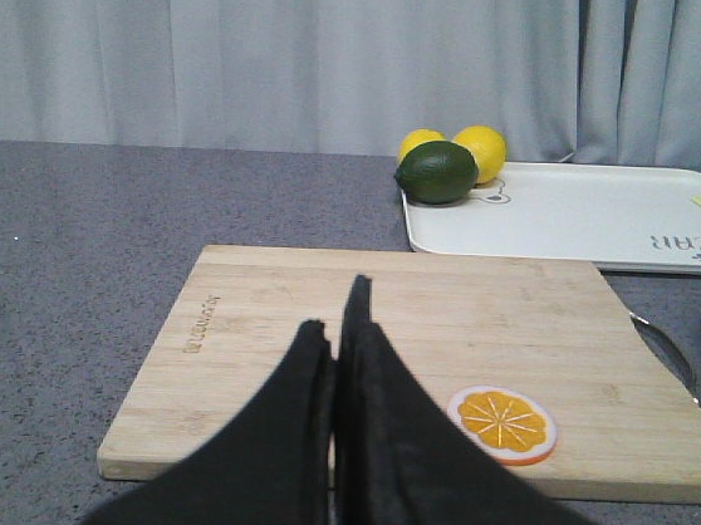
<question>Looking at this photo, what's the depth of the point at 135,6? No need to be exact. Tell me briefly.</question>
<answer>Measured from the camera, the point at 135,6 is 29 inches away.</answer>
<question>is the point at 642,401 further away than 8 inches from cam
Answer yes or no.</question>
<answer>yes</answer>
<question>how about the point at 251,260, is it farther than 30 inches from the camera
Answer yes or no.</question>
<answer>no</answer>
